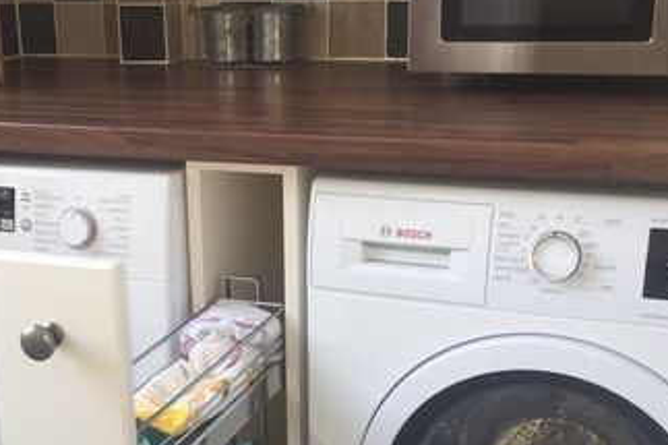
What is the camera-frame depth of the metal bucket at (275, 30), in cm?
206.2
